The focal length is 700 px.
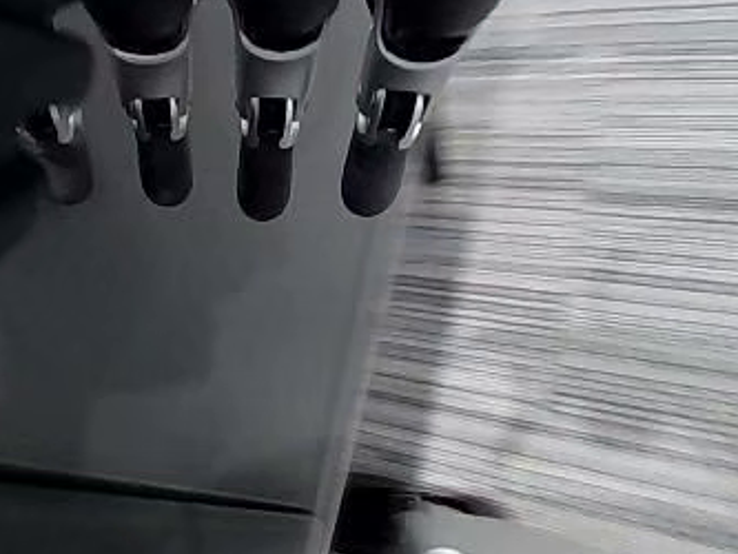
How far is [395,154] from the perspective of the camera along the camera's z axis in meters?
0.152

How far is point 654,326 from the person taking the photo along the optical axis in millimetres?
588

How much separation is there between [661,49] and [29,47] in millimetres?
684

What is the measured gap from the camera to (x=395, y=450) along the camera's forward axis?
60.0cm

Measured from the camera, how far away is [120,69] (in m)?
0.127

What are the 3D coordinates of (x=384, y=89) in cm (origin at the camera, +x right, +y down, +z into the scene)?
(0.2, -3.3, 13.2)

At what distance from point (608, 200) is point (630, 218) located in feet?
0.074

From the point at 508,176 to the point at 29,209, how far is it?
0.622 meters

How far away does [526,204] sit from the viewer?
65.1cm

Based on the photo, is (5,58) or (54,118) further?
(54,118)

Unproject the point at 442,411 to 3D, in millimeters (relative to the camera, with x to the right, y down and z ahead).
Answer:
(60, 113, 603)

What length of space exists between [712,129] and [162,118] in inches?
22.93

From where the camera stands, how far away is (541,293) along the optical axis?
24.35 inches

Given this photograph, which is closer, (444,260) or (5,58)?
(5,58)

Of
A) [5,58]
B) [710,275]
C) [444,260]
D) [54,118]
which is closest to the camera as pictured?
[5,58]

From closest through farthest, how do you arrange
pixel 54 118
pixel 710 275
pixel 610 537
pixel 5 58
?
pixel 5 58, pixel 54 118, pixel 610 537, pixel 710 275

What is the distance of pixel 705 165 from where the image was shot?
625 mm

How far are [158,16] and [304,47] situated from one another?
37 mm

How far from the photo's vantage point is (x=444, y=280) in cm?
64.5

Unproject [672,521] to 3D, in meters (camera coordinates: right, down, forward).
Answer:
(0.208, 0.174, 0.536)

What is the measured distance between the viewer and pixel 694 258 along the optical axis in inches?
23.65

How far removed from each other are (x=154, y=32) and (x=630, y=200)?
1.881 ft

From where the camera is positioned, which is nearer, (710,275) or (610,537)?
(610,537)
